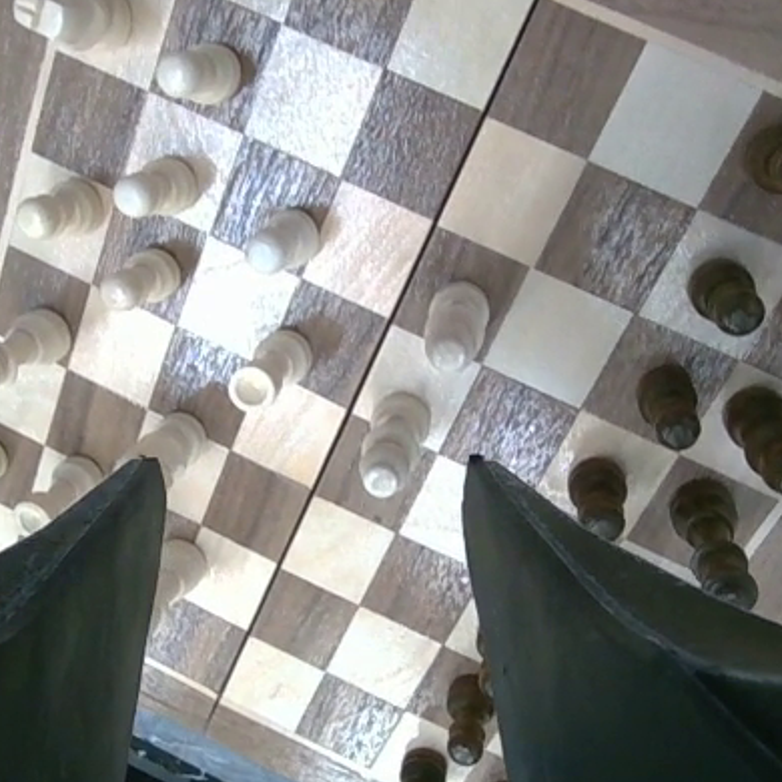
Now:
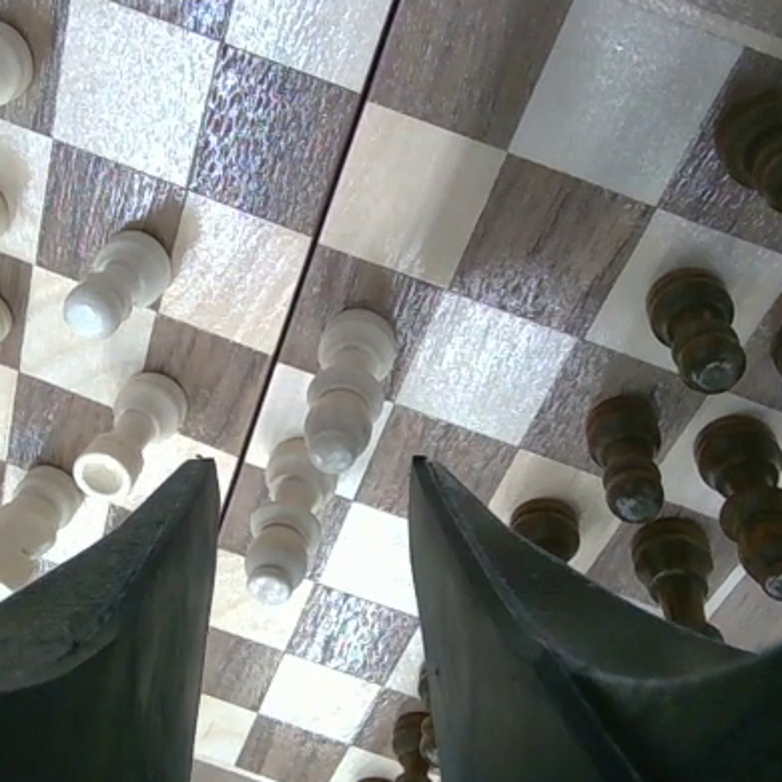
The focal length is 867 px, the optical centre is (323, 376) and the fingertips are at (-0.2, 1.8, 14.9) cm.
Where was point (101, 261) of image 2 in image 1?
[271, 223]
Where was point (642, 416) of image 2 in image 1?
[682, 378]
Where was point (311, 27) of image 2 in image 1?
[452, 61]
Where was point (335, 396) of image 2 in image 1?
[437, 353]
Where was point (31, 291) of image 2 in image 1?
[200, 258]
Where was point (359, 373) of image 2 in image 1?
[458, 336]
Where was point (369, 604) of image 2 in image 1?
[441, 557]
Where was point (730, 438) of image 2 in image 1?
[751, 399]
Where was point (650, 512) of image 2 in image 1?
[687, 442]
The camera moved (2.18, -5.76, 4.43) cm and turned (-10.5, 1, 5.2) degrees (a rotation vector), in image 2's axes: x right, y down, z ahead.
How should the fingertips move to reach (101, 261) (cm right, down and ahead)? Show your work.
Same point in image 1: (271, 223)
Lens distortion: small
Corrected for the turn = (271, 223) rotated by (10.5, -1, -5.2) degrees = (231, 58)
Disparity in y = 58 - 261 = -203 px
Pixels from centre = 58 - 376 = -318 px
Depth = (focal length · move down - pixels from centre · move ahead) / disparity = (867 · (-5.76) - (-318) · 4.43) / (-203) = (-4993.92 - (-1408.74)) / (-203) = -3585.18 / (-203) = 17.7 cm
Right of the camera = (x - centre x) · depth / focal length = (101 - 323) · 17.7 / 867 = -4.5 cm
Down from the camera = (y - centre y) · depth / focal length = (261 - 376) · 17.7 / 867 = -2.3 cm
Offset = (right, down, depth) - fingertips = (-4.5, -2.3, 17.7) - (-0.2, 1.8, 14.9) = (-4.3, -4.1, 2.8) cm
Between the fingers? no
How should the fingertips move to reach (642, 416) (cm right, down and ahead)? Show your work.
Same point in image 1: (682, 378)
Lens distortion: small
Corrected for the turn = (682, 378) rotated by (10.5, -1, -5.2) degrees = (663, 186)
Disparity in y = 186 - 416 = -230 px
Pixels from centre = 186 - 376 = -190 px
Depth = (focal length · move down - pixels from centre · move ahead) / disparity = (867 · (-5.76) - (-190) · 4.43) / (-230) = (-4993.92 - (-841.7)) / (-230) = -4152.22 / (-230) = 18.1 cm
Right of the camera = (x - centre x) · depth / focal length = (642 - 323) · 18.1 / 867 = 6.7 cm
Down from the camera = (y - centre y) · depth / focal length = (416 - 376) · 18.1 / 867 = 0.8 cm
Offset = (right, down, depth) - fingertips = (6.7, 0.8, 18.1) - (-0.2, 1.8, 14.9) = (6.9, -1.0, 3.2) cm
Between the fingers? no
